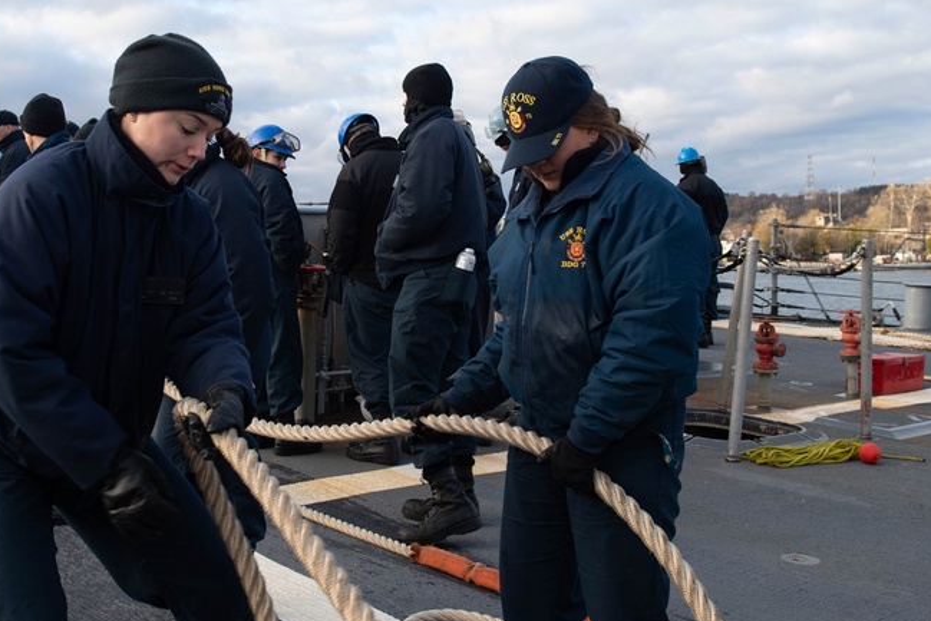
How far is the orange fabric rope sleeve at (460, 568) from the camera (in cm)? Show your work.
Opposite edges: (410, 548), (499, 582)
Physical span: about 39.2 cm
Span in the image = sqrt((499 - 410)^2 + (582 - 548)^2) = 95 px
Focal length: about 980 px
Depth = focal length * physical span / span in the image = 980 * 39.2 / 95 = 404.4 cm
